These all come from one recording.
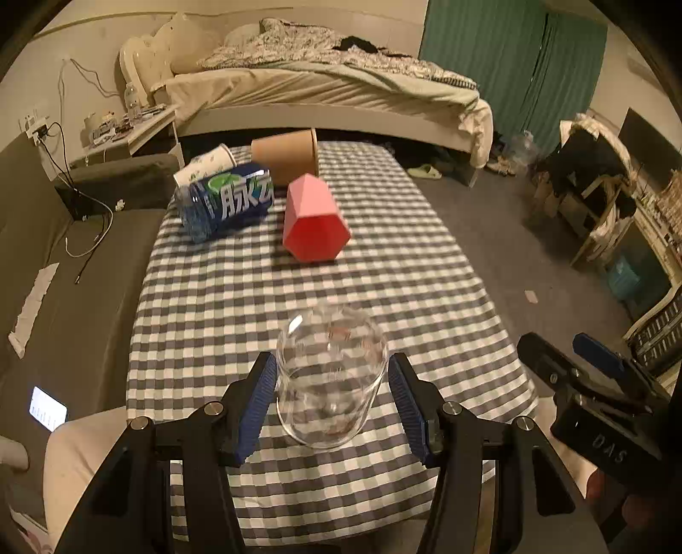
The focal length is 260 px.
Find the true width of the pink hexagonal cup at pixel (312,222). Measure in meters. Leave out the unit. 0.060
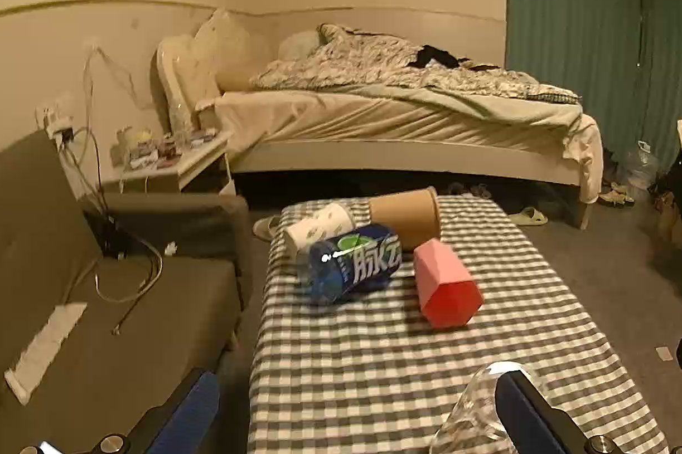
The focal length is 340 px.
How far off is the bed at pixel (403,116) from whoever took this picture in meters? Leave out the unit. 1.333
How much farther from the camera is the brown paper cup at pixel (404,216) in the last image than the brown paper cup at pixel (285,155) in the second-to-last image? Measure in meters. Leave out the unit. 0.127
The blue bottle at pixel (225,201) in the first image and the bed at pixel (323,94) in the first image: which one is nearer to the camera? blue bottle
